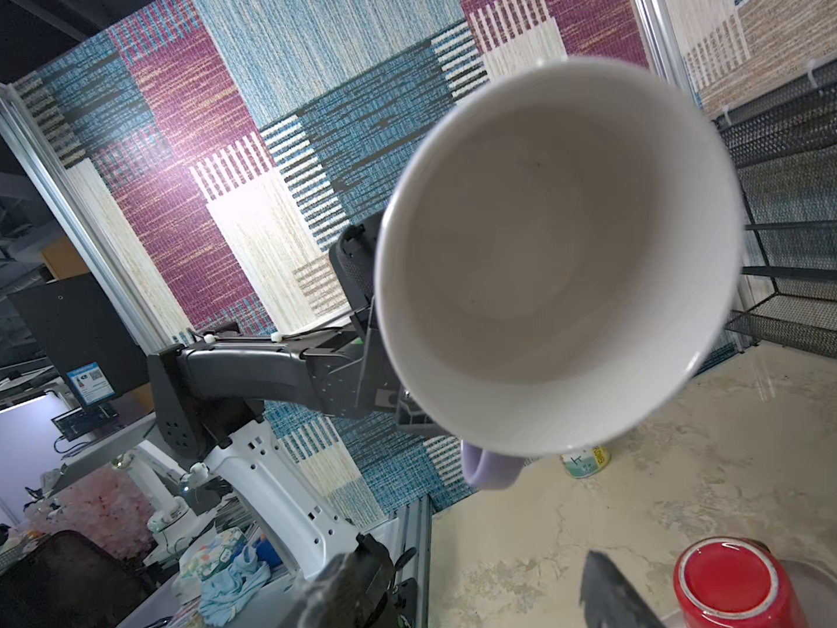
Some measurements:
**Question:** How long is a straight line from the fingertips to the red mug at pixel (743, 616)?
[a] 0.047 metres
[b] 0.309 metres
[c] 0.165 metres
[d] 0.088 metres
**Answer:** b

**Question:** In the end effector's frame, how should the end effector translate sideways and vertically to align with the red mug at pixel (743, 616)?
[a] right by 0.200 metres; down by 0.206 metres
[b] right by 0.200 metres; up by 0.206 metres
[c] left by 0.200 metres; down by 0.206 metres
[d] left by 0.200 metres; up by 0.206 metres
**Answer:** a

